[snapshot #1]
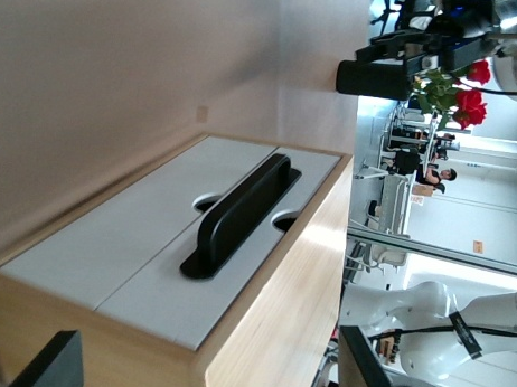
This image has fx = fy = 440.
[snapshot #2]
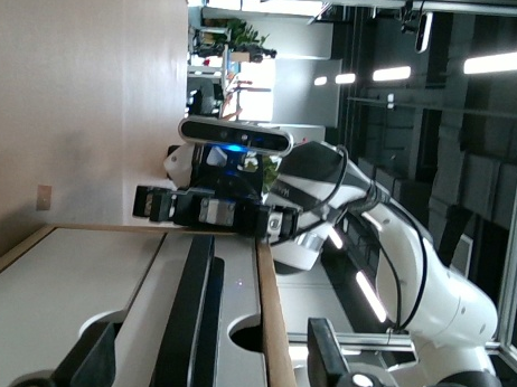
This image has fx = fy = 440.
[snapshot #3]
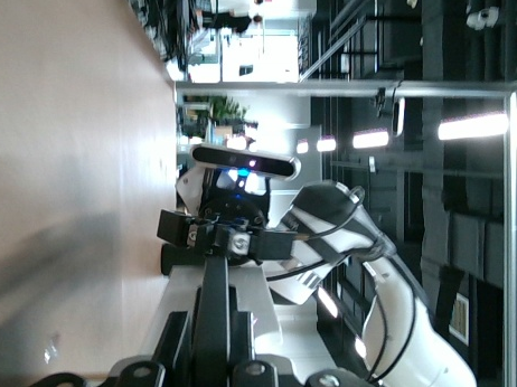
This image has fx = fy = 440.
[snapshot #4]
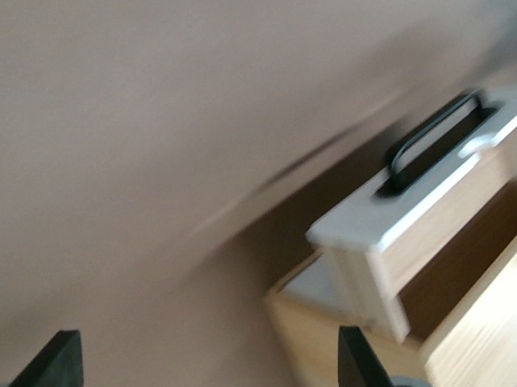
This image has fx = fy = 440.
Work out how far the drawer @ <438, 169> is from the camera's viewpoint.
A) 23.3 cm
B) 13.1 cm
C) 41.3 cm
C

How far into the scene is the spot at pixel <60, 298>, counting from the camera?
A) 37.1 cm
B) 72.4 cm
A

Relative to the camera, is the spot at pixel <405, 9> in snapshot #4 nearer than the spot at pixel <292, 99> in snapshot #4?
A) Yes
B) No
B

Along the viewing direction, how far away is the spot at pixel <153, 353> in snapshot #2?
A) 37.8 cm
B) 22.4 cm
B

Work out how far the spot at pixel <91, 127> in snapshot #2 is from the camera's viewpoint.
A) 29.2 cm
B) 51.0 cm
B

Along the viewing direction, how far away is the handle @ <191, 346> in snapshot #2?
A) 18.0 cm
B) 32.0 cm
A

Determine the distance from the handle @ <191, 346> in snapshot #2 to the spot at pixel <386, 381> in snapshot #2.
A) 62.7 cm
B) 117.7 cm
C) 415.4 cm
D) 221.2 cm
A

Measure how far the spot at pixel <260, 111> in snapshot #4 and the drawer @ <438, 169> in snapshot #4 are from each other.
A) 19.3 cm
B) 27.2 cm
A

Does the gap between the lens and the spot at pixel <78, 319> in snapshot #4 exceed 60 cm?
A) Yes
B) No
B

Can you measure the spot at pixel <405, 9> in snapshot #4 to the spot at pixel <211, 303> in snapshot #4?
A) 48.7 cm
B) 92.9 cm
A

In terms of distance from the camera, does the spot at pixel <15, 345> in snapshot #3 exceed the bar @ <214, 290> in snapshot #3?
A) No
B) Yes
B

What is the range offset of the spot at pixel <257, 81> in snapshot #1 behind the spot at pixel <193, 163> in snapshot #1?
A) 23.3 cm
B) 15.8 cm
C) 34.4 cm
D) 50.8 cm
A

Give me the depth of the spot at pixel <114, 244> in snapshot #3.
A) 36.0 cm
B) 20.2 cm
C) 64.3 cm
C

